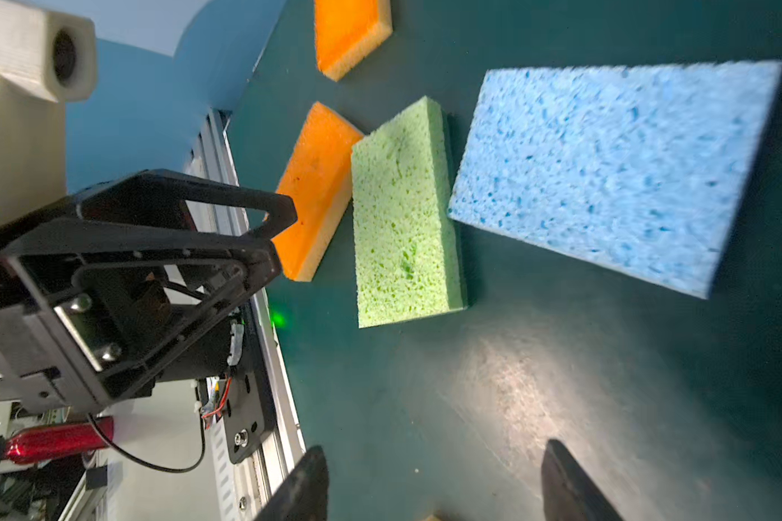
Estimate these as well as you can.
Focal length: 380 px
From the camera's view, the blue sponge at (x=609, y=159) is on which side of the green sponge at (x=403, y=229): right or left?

Right.

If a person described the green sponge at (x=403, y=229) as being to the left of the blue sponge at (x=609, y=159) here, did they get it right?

Yes.

